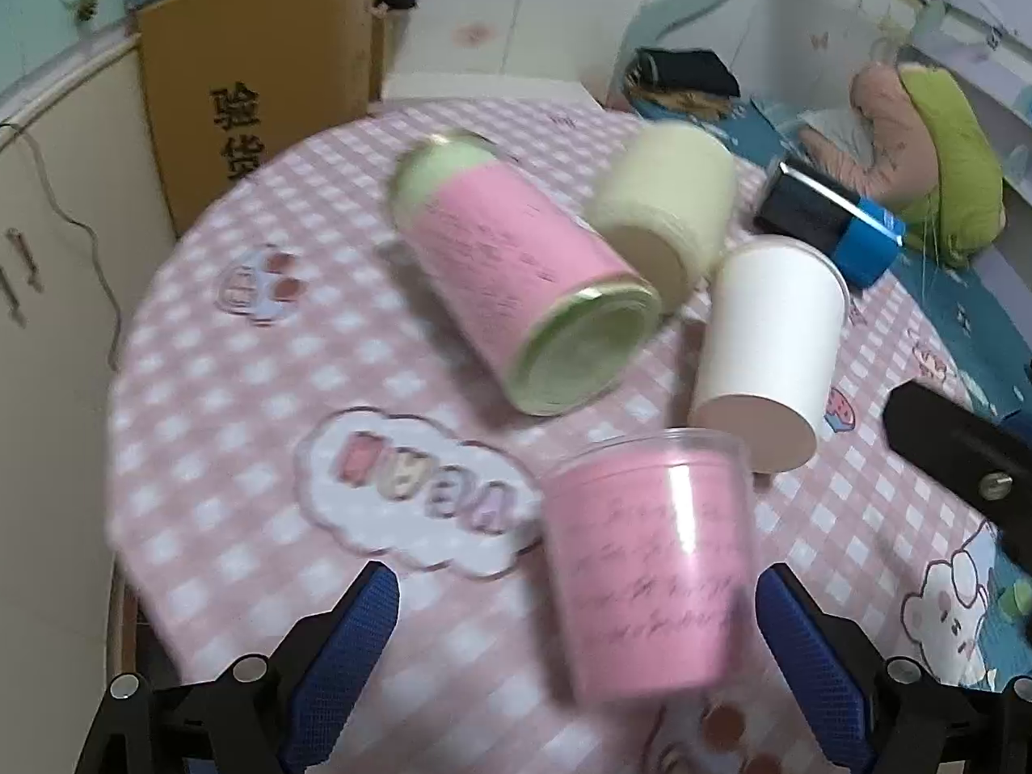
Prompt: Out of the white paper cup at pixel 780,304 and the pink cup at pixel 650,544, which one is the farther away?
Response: white paper cup

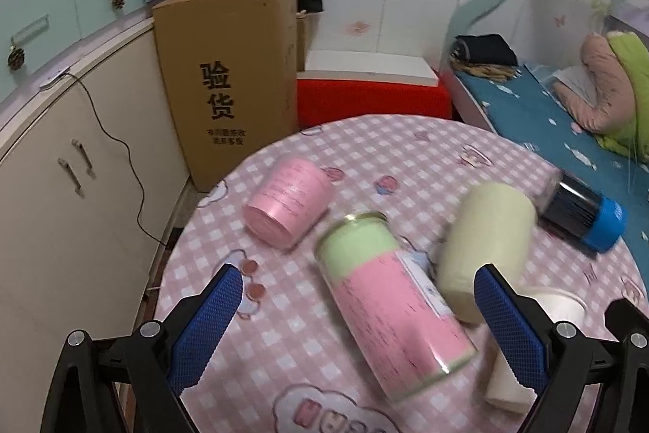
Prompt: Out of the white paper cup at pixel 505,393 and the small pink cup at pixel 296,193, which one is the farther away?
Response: small pink cup

